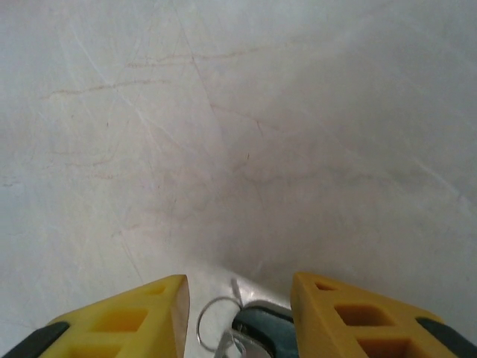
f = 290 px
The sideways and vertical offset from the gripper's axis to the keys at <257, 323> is 0.6 centimetres to the right and 1.6 centimetres down.
